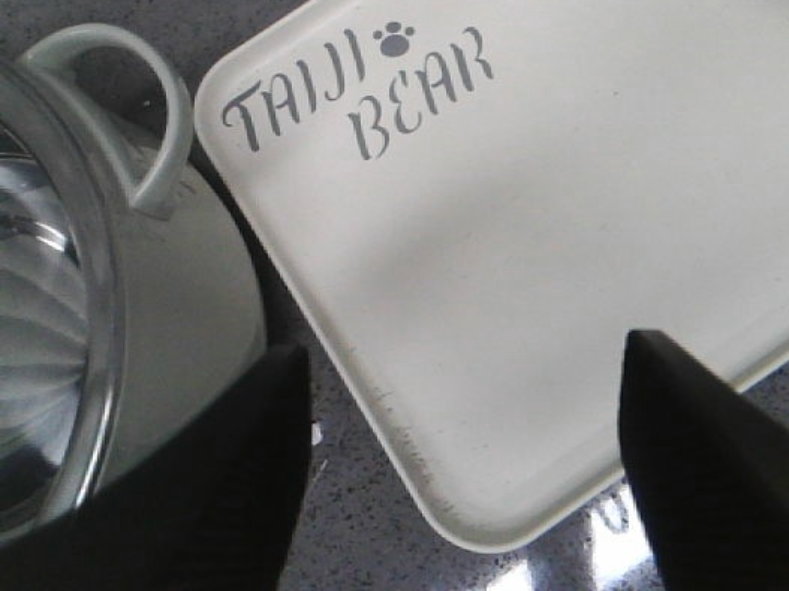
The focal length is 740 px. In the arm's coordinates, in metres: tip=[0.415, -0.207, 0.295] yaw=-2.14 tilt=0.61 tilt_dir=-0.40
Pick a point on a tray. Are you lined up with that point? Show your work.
Tray: at (607, 105)
Going straight down, the gripper lands at: (506, 372)
Offset right in the image ≈ 0.049 m
Offset up in the image ≈ 0.125 m
Image right, in the arm's axes = (cos(yaw), sin(yaw)) = (cos(-2.14), sin(-2.14)) = (-0.539, -0.842)
Image up, in the arm's axes = (-sin(yaw), cos(yaw)) = (0.842, -0.539)
Move = offset right * image right + offset up * image up = 0.049 * (-0.539, -0.842) + 0.125 * (0.842, -0.539) = (0.079, -0.109) m
New position = tip + move = (0.415, -0.207) + (0.079, -0.109) = (0.494, -0.316) m
Length of the move = sqrt(0.079^2 + (-0.109)^2) = 0.135 m
Lined up (within 0.02 m)? 0.135 >= 0.02, so no
